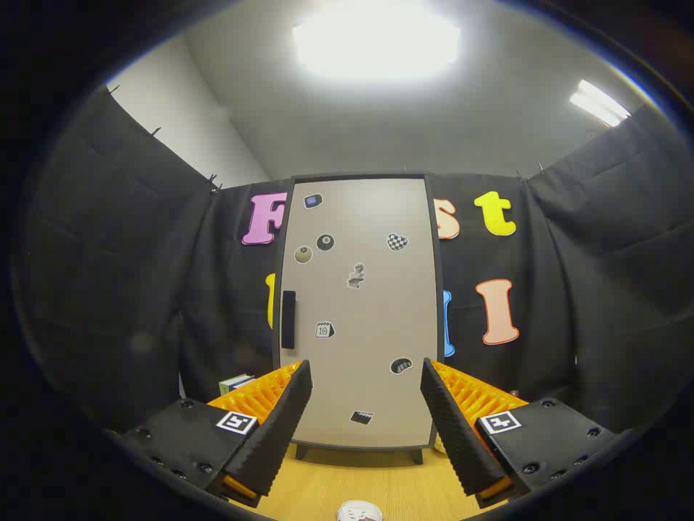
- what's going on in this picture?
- a gripper with orange and black fingers is facing a pale, sticker-covered cabinet with a black frame, with colorful letters on dark curtains behind it.
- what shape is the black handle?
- a tall, narrow rectangle
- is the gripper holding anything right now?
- no, nothing between its fingers
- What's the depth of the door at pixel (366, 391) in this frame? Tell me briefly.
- The distance between the lens and the door at pixel (366, 391) is 433 mm.
